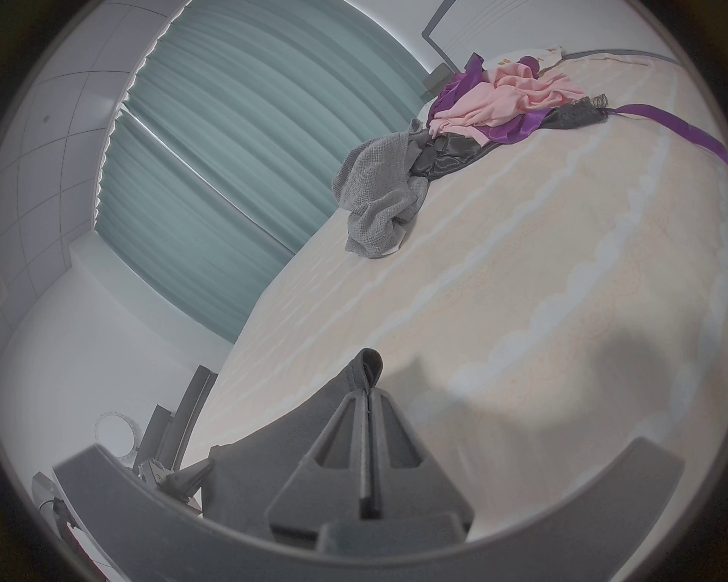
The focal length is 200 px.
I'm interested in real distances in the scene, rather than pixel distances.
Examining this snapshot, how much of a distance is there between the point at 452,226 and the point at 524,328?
0.432 feet

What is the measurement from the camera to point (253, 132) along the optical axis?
40.45 inches

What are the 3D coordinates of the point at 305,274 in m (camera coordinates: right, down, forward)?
(-0.170, -0.049, 0.567)

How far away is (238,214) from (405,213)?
1.632 metres

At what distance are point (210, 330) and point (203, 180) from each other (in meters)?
1.787

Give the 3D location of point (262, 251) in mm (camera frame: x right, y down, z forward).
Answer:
(-879, -345, 1584)

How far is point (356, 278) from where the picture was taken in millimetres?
274

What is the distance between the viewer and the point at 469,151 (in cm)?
24.3

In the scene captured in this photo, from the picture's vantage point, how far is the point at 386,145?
26.4 cm

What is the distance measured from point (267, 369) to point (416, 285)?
1.008ft

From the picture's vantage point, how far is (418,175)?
0.309m

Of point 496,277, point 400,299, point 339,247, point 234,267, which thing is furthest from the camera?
point 234,267

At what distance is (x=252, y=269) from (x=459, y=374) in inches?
76.22

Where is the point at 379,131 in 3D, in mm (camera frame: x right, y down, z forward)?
(113, -1102, 1122)

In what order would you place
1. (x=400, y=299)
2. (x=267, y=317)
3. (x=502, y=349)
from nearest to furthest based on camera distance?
(x=502, y=349) → (x=400, y=299) → (x=267, y=317)

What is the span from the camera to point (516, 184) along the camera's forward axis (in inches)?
5.68

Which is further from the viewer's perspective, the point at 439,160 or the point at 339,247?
the point at 339,247

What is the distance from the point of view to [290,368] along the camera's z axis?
255 millimetres

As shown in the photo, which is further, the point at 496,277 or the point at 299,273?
the point at 299,273

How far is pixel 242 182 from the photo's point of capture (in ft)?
4.041

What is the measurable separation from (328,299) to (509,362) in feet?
0.847

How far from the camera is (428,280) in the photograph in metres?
0.166

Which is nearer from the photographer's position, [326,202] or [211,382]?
[326,202]
